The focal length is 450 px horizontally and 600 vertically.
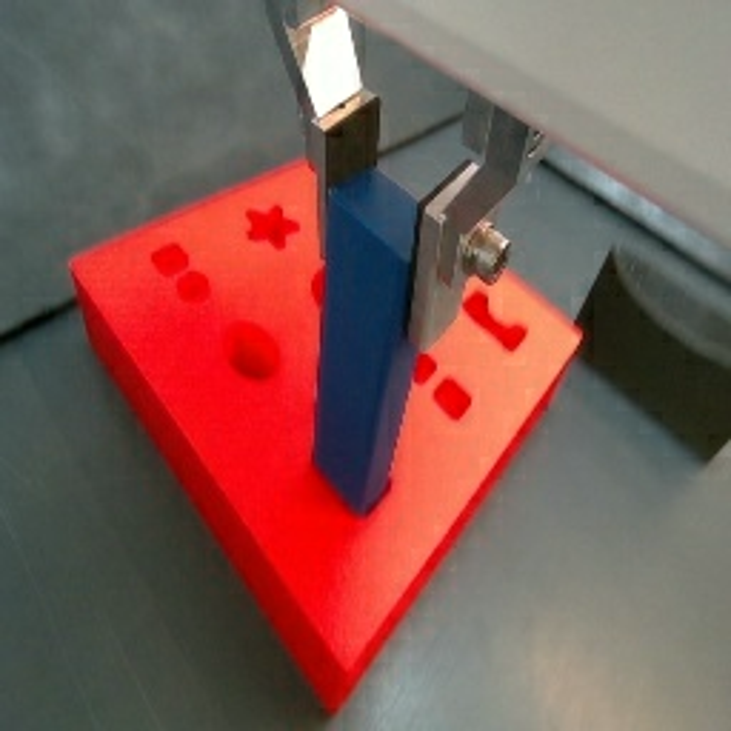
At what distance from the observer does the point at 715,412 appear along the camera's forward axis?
305 millimetres

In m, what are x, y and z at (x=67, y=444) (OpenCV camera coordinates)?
(-0.165, 0.032, 0.252)

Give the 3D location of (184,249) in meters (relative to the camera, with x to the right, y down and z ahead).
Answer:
(-0.108, -0.056, 0.279)

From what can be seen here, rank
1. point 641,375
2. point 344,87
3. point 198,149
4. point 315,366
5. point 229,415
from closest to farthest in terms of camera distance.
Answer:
point 344,87 → point 229,415 → point 315,366 → point 641,375 → point 198,149

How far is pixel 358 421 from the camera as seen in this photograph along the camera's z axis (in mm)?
168

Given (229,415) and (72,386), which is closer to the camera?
(229,415)

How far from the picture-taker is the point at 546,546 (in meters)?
0.264

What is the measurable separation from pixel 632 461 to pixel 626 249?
0.164 m

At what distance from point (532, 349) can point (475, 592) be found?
0.387ft

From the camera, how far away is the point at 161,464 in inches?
10.04

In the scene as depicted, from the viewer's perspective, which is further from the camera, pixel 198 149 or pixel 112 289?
pixel 198 149

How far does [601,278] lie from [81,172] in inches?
14.74

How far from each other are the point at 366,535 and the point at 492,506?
0.110 meters

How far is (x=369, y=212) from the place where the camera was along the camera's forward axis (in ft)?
0.428

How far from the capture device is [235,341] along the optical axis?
10.08 inches

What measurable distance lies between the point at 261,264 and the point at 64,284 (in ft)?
0.454

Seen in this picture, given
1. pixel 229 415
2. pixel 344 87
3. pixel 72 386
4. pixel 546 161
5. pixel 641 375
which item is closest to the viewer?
pixel 344 87

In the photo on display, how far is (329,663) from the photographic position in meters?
0.179

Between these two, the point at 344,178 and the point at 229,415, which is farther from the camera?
the point at 229,415

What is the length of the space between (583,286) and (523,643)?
284 mm

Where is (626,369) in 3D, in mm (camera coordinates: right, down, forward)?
(205, 1, 336)

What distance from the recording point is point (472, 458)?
0.751ft

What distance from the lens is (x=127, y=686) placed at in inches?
7.64
